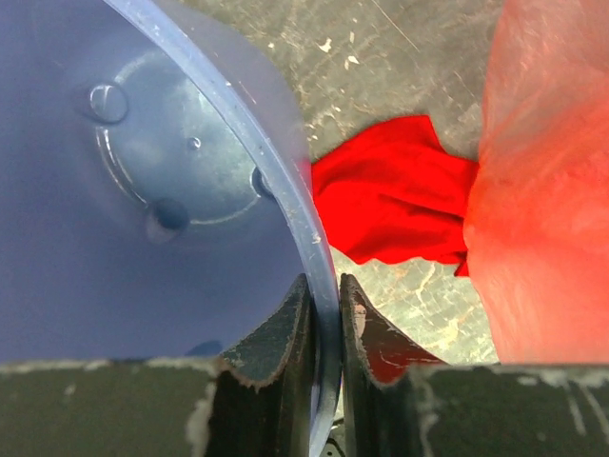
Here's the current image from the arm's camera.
Looking through the camera, the point at (58,90) is about 18.0cm away.
From the look of it, the point at (304,43) is 34.4cm from the camera.
Comparing the point at (143,335) with the point at (416,111), the object at greater depth is the point at (416,111).
Out of the point at (127,189) and the point at (298,56), closest to the camera is the point at (127,189).
As the crow flies, the point at (298,56) to the point at (143,335) is 25.7cm.
